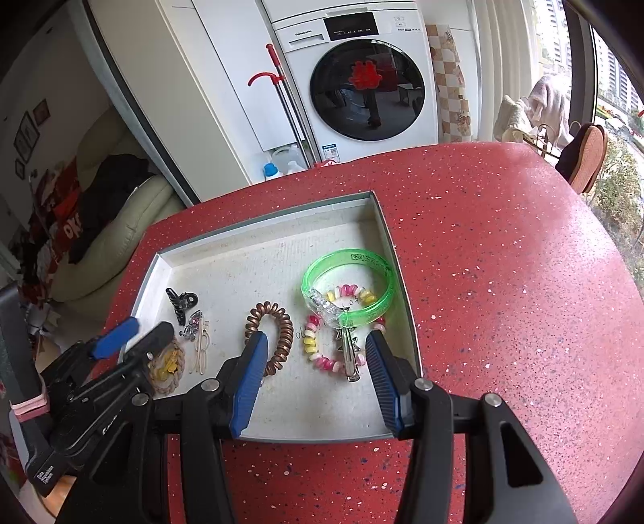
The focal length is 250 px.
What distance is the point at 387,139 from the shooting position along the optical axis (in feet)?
3.313

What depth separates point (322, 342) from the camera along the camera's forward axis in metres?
0.191

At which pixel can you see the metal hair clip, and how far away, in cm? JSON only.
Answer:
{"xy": [350, 355], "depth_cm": 16.8}

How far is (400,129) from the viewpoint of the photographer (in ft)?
3.133

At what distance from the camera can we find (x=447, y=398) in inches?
2.59

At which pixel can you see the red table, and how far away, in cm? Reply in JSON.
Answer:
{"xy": [503, 282], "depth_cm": 17.3}

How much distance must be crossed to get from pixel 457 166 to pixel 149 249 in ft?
1.742

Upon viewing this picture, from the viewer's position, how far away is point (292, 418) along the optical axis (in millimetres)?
162

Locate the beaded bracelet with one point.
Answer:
[322,347]

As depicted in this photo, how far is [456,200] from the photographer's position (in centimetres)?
24.2

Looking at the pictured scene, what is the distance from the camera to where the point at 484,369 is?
14.2 centimetres

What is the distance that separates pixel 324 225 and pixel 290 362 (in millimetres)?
148

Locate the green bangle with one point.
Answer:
(350,286)

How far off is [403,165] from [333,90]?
0.818 meters

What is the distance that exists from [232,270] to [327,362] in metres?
0.157

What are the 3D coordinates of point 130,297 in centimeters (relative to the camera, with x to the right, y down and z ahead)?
(-30.5, 3.6, 32.6)

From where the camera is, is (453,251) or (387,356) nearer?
(387,356)

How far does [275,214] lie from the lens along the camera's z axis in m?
0.256

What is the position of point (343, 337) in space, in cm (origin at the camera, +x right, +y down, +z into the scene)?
(2.1, 4.5, 17.8)

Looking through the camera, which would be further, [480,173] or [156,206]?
[156,206]

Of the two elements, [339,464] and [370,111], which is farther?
[370,111]

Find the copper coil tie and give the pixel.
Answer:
(278,335)
